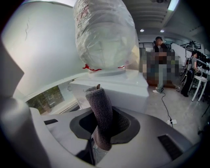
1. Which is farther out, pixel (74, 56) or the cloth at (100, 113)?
That would be pixel (74, 56).
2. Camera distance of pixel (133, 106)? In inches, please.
3.9 inches or so.
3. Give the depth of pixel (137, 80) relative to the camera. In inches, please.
Looks like 5.0 inches.
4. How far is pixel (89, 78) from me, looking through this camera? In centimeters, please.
Its depth is about 16.5 centimeters.
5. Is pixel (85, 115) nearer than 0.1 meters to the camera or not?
yes
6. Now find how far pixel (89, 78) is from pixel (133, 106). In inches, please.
My estimate is 6.0 inches.
